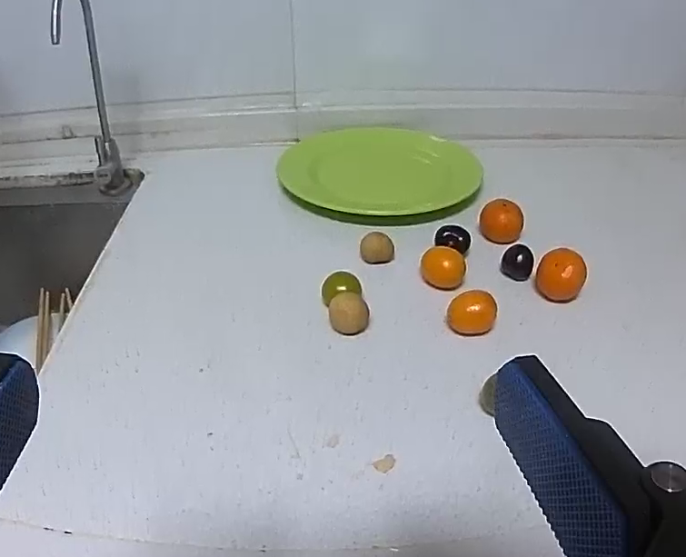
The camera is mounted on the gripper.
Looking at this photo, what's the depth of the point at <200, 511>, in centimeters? Its depth is about 26.6 cm.
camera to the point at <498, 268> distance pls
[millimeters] Around 455 mm.
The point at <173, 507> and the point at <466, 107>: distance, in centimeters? Just about 58.6 cm.
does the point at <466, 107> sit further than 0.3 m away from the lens yes
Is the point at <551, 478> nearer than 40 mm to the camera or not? no
